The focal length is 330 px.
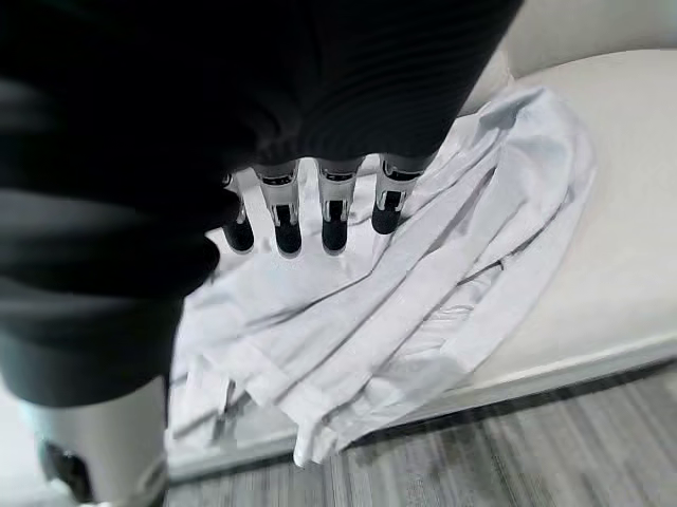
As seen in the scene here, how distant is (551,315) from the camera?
0.35 metres

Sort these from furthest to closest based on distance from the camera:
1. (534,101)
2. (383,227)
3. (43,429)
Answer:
(534,101) → (383,227) → (43,429)

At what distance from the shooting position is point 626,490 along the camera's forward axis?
506mm

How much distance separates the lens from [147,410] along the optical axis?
0.205 ft

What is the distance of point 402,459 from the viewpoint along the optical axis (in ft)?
2.11

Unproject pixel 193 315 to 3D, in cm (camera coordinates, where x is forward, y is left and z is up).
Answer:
(47.6, 18.4, -6.5)

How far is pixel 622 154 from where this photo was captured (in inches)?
16.06

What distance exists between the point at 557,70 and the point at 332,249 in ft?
1.77

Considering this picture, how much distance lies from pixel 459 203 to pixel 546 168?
0.356 ft

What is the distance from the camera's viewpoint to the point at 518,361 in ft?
1.22

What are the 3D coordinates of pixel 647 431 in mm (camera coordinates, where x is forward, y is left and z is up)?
(539, -534, -267)

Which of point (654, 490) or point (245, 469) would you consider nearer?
point (654, 490)

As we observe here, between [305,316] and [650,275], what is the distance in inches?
14.28

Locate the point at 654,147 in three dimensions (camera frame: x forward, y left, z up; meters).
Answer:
(0.398, -0.401, 0.148)

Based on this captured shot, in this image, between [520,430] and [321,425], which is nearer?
[321,425]

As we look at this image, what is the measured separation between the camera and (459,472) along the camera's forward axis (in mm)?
600

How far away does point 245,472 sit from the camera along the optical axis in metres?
0.73

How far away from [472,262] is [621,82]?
38.2cm

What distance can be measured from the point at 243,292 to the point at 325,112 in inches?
16.46

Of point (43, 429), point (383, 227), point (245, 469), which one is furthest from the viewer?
point (245, 469)

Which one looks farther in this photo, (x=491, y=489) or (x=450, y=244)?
(x=491, y=489)

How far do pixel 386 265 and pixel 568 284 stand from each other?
0.19 metres

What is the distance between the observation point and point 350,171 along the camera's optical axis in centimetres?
12.4
